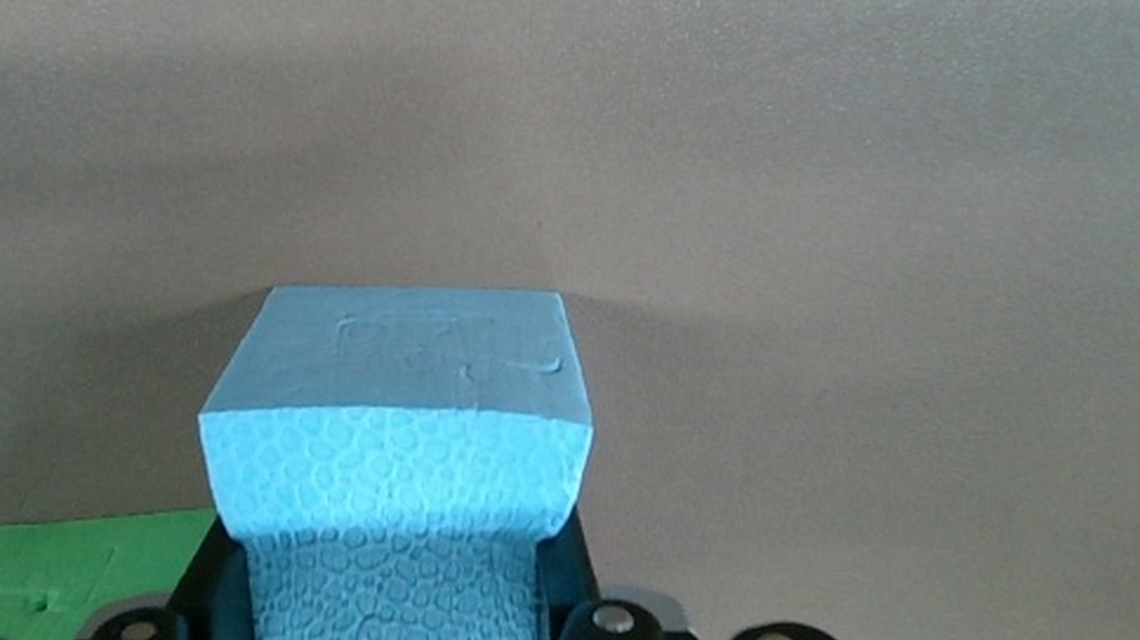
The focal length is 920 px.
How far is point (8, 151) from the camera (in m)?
0.186
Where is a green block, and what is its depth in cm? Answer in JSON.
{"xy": [24, 584], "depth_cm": 17.9}
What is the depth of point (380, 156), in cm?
18.5
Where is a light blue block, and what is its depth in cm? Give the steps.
Position in the image: (396, 436)
Edge pixels: (223, 517), (562, 522)
Apparent size = √((562 - 223)² + (522 - 517)²) = 339 px
Real size ≈ 5.1 cm
Distance = focal length × real size / apparent size = 920 × 5.1 / 339 = 13.8 cm
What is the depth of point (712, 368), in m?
0.195
